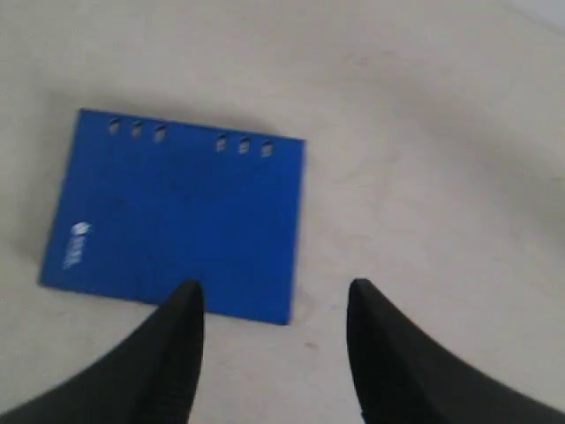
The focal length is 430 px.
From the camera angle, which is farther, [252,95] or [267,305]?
[252,95]

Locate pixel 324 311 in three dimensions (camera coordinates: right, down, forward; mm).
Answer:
(33, 90, 334)

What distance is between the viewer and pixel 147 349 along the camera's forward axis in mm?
82

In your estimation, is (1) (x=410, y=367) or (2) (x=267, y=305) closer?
(1) (x=410, y=367)

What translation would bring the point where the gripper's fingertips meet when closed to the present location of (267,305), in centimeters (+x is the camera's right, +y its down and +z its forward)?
(-1.2, 4.7, 19.7)

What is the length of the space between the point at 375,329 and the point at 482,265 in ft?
0.94

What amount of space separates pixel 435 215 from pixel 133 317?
0.828ft

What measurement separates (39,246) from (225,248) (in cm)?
15.4

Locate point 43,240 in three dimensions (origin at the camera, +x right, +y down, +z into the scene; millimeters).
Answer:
(-191, 37, 353)

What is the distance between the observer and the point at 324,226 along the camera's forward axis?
35.6 cm

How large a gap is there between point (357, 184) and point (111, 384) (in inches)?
12.36

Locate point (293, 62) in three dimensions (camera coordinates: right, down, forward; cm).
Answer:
(1.2, -12.3, 40.7)

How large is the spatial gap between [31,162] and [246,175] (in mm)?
189

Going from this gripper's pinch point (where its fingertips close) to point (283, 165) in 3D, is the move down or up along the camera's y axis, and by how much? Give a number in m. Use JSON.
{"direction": "up", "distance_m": 0.057}

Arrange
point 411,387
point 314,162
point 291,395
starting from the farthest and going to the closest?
point 314,162, point 291,395, point 411,387

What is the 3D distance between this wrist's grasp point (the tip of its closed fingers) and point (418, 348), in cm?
4.5

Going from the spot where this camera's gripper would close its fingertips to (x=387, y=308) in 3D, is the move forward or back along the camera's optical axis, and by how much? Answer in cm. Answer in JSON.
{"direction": "back", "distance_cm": 2.1}

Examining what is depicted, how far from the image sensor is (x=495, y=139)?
1.256 feet

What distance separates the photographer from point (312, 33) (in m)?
0.42

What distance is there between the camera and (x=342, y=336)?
32.7 cm

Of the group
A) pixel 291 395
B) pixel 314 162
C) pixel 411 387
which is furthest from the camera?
pixel 314 162

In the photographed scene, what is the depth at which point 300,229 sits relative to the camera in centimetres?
35.5

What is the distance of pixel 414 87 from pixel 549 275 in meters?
0.19

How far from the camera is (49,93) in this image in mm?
396

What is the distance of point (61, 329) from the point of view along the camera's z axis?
331 millimetres

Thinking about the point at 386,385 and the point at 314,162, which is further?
the point at 314,162

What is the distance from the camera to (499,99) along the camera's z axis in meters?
0.40
